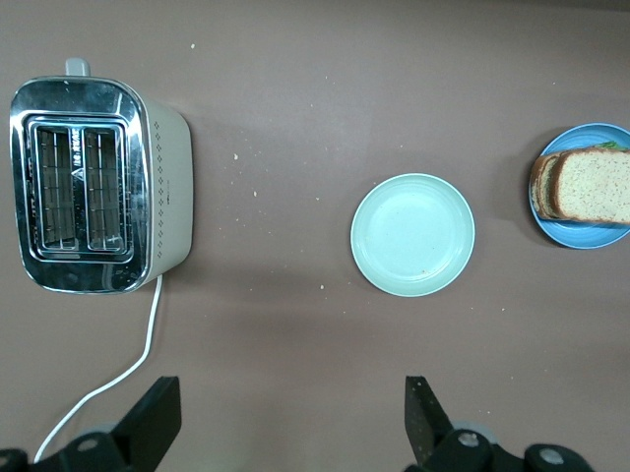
[request] how far apart pixel (383, 172) and pixel (391, 367)
(in meters)
[reply] Around 0.333 m.
[request] distance pixel (313, 446) and pixel (181, 251)
(in meters)
[reply] That's roughly 0.419 m.
[request] How far away does pixel (383, 172) sit from the point where this was shot (meters)?
[reply] Approximately 0.611 m.
[request] Which is further off, pixel (181, 251) or pixel (391, 367)?
[reply] My answer is pixel (391, 367).
[request] distance from camera to pixel (225, 348) (meters)?
[reply] It's roughly 0.647 m from the lens.
[request] which is deeper pixel (313, 446) or pixel (308, 88)
[reply] Pixel (313, 446) is farther.
[request] Does pixel (409, 165) lie beyond 0.5 m of the camera?
[reply] yes
